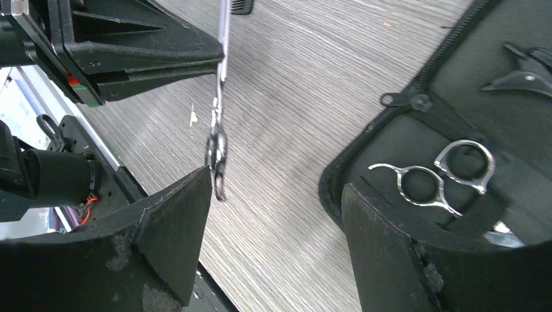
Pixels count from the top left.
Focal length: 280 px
Estimate the true distance between the cased scissors at column 441, row 186 and pixel column 243, row 147.
15.6 centimetres.
which one closer to camera, pixel column 243, row 147 or the cased scissors at column 441, row 186?
The cased scissors at column 441, row 186.
Find the distance between pixel column 56, row 210 and the camera.
37.3 centimetres.
What depth would a depth sensor at the camera report for pixel column 474, row 169?
16.5 centimetres.
